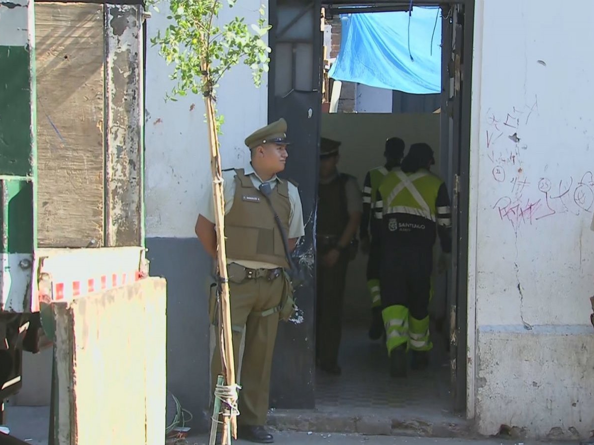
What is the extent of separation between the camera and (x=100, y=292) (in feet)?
18.1

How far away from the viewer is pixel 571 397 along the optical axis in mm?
10443

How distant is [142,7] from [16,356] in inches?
70.6

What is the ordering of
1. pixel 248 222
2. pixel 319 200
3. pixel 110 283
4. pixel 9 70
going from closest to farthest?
pixel 9 70, pixel 110 283, pixel 248 222, pixel 319 200

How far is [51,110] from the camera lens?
6.08 m

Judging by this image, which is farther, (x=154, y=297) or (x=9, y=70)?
(x=154, y=297)

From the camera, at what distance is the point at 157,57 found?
34.5 feet

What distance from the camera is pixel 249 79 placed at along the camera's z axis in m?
10.6

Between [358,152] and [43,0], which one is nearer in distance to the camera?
[43,0]

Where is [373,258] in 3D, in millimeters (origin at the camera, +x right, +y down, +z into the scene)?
(700, 333, 14887)

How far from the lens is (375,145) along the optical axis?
19.2 m

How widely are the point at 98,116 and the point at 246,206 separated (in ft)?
12.5

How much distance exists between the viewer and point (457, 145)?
11064mm

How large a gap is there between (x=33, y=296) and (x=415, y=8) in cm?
852

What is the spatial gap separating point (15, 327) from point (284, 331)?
528 cm

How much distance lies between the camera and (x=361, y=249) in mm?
16340

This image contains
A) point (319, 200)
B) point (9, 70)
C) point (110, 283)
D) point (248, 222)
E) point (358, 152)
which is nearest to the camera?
point (9, 70)

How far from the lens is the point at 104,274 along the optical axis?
5.84 m

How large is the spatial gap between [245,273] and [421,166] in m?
3.67

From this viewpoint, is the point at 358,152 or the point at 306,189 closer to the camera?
the point at 306,189

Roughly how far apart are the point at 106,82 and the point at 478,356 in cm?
495

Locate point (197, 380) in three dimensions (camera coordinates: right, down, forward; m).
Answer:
(-0.65, 1.04, 10.67)

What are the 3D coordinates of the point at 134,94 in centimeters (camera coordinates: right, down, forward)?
(-63, -50, 631)
